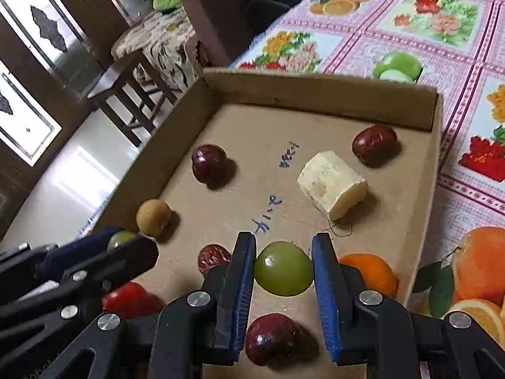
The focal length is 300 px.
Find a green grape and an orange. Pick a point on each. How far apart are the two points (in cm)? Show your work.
Green grape: at (283, 267), depth ≈ 11.1 cm
Orange: at (377, 274), depth ≈ 12.4 cm
Offset across the image ≈ 4.4 cm
Depth offset = 12.4 - 11.1 = 1.3 cm
Total distance = √(offset across the image² + depth offset²) = √(4.4² + 1.3²) = 4.6 cm
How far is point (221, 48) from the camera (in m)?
1.281
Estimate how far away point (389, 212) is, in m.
0.169
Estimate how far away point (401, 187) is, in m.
0.175
